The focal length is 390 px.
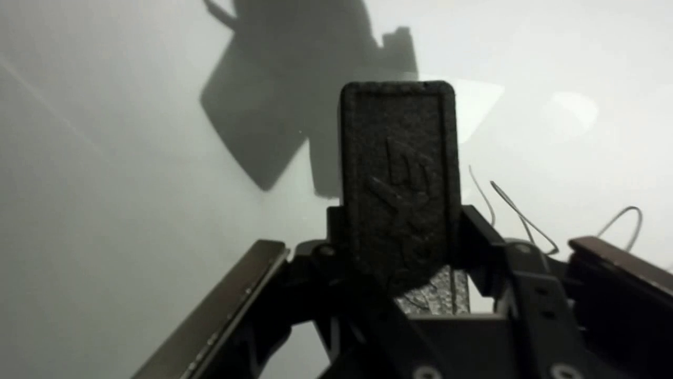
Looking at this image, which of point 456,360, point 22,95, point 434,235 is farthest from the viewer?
point 22,95

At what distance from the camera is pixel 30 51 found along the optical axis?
309mm

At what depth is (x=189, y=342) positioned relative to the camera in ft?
0.28

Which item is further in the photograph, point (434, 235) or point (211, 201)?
point (211, 201)

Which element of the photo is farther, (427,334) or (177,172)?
(177,172)

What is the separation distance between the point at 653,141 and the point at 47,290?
515mm

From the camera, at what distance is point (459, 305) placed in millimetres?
150

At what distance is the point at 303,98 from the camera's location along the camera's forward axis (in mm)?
318

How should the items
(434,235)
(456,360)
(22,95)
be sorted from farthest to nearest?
1. (22,95)
2. (434,235)
3. (456,360)

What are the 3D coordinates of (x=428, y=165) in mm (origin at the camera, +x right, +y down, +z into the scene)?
(38, -10, 160)

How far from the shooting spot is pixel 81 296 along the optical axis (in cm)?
32.8

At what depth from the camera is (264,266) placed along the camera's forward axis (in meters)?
0.11

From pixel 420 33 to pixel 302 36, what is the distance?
9.6 centimetres

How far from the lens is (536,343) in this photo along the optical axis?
7.7cm

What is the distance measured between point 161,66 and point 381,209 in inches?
10.06

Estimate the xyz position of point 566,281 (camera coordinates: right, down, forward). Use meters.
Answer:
(0.069, 0.028, 0.116)

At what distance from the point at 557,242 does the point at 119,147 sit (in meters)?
0.37

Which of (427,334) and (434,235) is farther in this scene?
(434,235)

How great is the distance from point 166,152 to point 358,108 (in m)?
0.22

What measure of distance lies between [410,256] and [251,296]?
73mm

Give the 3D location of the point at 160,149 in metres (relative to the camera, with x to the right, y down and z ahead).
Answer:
(-0.148, -0.033, 0.324)

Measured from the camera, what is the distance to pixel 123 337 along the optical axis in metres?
0.33

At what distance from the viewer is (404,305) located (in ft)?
0.49
